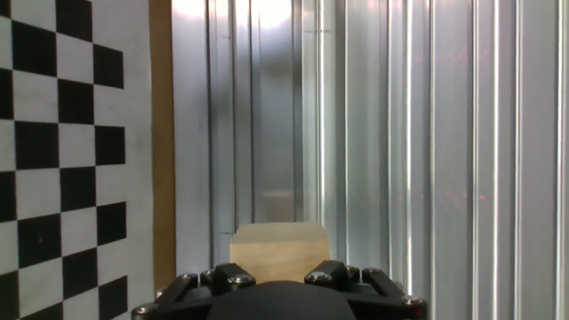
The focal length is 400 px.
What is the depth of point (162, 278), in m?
0.360
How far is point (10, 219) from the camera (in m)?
0.233
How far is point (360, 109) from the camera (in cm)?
37.0
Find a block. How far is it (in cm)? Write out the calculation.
Pixel: (279, 249)
Edges: (230, 253), (328, 251)
Apparent size = √((328 − 230)² + (253 − 251)²) = 98 px
True size ≈ 4.4 cm
Distance from the camera = focal length × true size / apparent size = 400 × 4.4 / 98 = 18.0 cm
